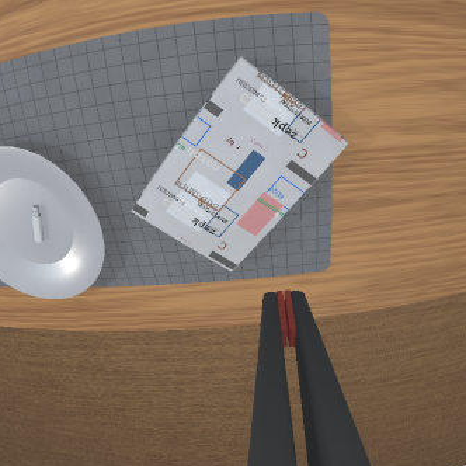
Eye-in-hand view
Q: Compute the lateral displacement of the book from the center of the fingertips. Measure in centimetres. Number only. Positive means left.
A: +2.1
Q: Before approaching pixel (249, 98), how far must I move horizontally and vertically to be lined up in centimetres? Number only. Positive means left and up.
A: +1.0, +2.0
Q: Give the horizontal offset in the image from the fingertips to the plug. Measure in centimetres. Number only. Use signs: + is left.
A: +27.7
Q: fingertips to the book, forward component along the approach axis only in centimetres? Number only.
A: 25.0
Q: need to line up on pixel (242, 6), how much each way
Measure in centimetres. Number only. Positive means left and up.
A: +1.7, +10.9
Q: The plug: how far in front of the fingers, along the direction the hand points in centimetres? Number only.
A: 25.7
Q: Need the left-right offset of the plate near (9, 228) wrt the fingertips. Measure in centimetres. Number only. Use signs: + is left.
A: +33.4
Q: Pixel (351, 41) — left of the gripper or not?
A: Nope
